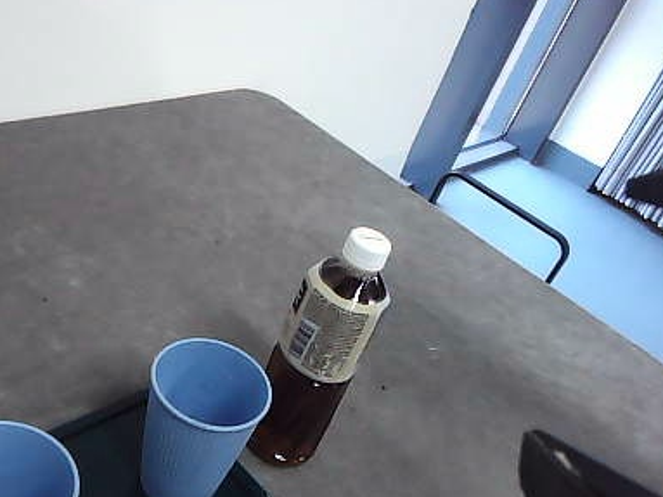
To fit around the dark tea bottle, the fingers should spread 6.2cm.
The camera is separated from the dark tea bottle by 54.3cm.
